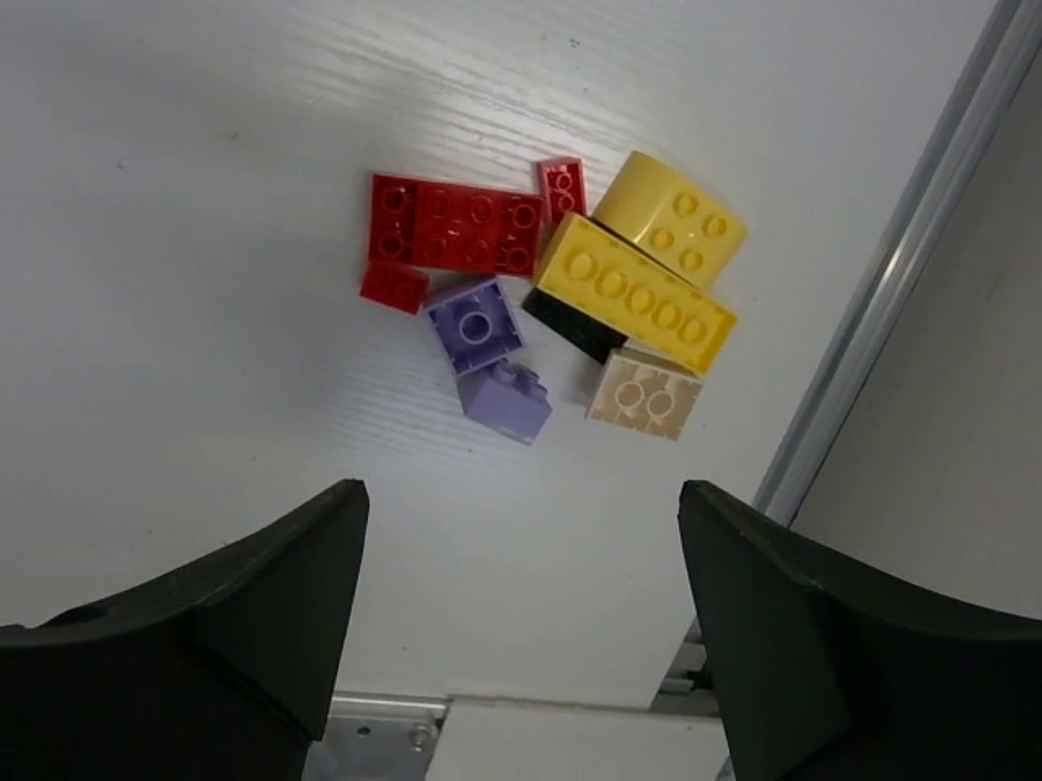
In standard image coordinates, where y grows downward, which of the pale purple lego located at (500, 397) or the yellow brick located at (591, 269) has the smaller y value?
the yellow brick

The yellow brick located at (591, 269) is smaller than the red lego located at (562, 186) in real life: false or true?
false

